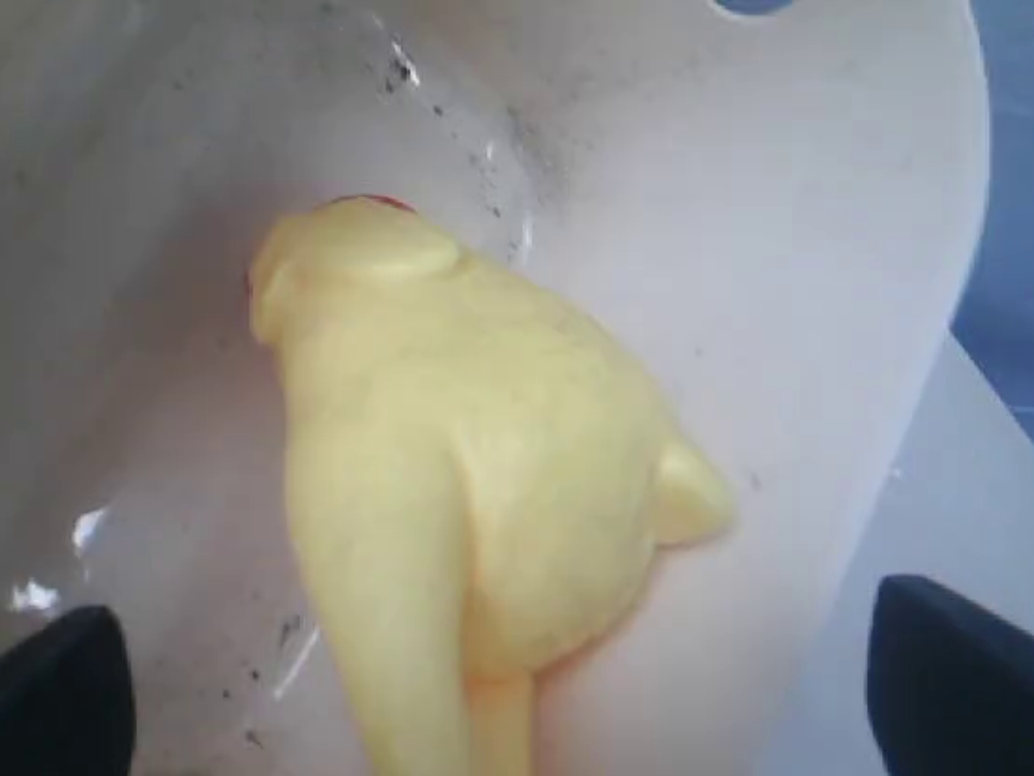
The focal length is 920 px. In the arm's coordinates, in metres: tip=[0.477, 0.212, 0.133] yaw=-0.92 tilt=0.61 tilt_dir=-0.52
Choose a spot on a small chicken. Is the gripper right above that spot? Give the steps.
Small chicken: at (476, 471)
Where the gripper would land: (171, 469)
Gap right in the picture ≈ 0.031 m
Gap up in the picture ≈ 0.014 m
Picture right, in the arm's axes = (cos(yaw), sin(yaw)) = (cos(-0.92), sin(-0.92)) = (0.606, -0.796)
Picture up, in the arm's axes = (-sin(yaw), cos(yaw)) = (0.796, 0.606)
Move = gap right · picture right + gap up · picture up = 0.031 · (0.606, -0.796) + 0.014 · (0.796, 0.606) = (0.030, -0.016) m
Target = tip + move = (0.477, 0.212) + (0.030, -0.016) = (0.507, 0.196) m
Distance to move = √(0.030² + (-0.016)²) = 0.034 m
Lined up (within 0.02 m)? 0.034 ≥ 0.02, so no
